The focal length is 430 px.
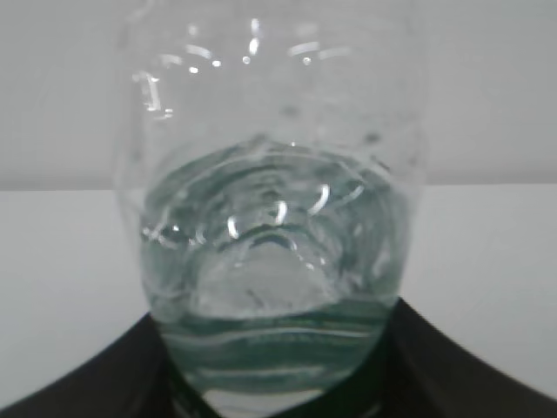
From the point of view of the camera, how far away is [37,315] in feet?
0.639

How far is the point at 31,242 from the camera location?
0.252m

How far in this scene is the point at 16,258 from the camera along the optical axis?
239 mm

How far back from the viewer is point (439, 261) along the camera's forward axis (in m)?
0.210

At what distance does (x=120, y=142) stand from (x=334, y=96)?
0.158 m

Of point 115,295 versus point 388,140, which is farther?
point 388,140

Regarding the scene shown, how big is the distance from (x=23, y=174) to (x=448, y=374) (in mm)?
351

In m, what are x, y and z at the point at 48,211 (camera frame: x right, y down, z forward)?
(-0.155, 0.012, 0.287)

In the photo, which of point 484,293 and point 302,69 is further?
point 302,69

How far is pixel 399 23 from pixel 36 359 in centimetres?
25.4

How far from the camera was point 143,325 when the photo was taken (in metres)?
0.087

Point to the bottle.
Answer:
(274, 219)

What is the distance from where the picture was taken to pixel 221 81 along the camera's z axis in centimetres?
29.1

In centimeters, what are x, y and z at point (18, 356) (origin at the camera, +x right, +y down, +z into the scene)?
(-10.6, 6.6, 17.4)

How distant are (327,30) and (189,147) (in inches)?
4.93

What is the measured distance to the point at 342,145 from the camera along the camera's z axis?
0.304 metres

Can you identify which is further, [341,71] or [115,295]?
[341,71]

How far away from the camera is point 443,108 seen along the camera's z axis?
0.924ft
